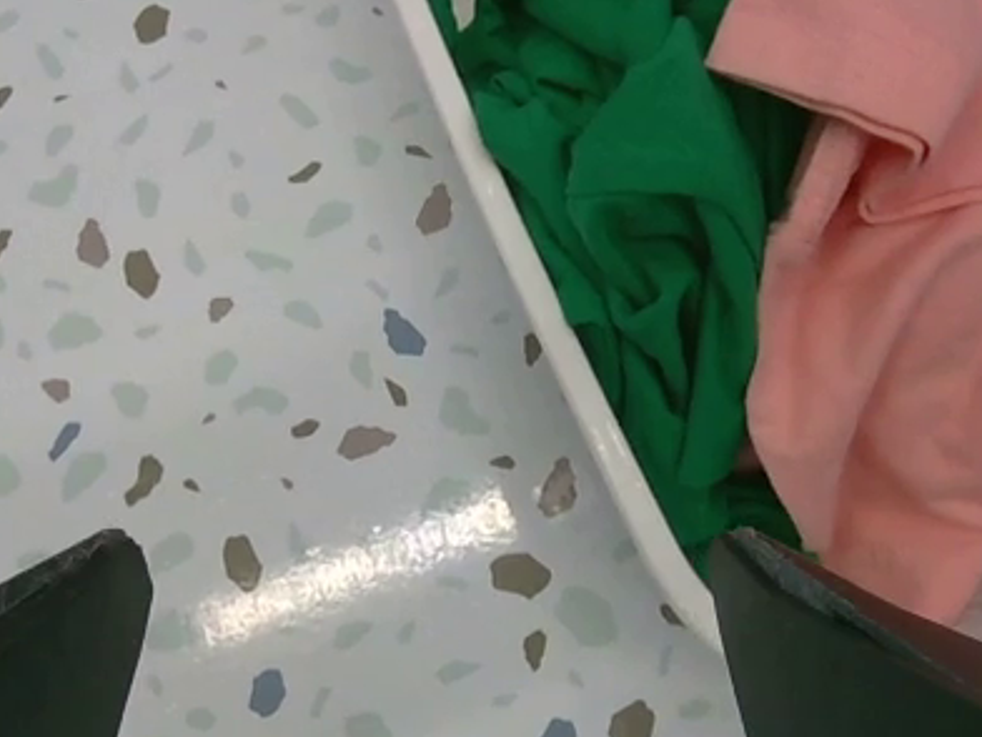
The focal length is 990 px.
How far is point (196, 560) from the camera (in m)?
0.35
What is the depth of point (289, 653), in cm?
34.0
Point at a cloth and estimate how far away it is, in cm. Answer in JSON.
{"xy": [650, 166], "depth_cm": 24.8}
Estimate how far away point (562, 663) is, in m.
0.34
